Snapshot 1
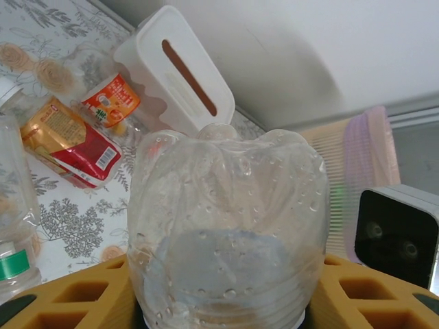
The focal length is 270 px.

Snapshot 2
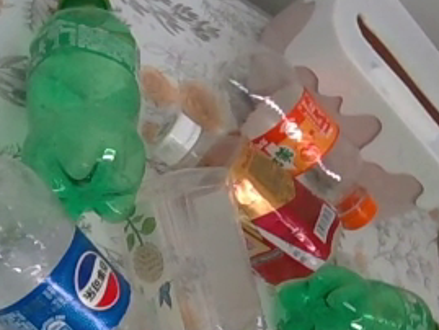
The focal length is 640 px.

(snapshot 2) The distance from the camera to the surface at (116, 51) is 34.2 cm.
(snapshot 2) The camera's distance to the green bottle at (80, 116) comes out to 30.6 cm.
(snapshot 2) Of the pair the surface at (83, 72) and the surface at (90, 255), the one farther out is the surface at (83, 72).
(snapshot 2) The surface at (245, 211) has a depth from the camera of 39.1 cm.
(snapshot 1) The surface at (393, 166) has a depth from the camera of 34.4 cm.
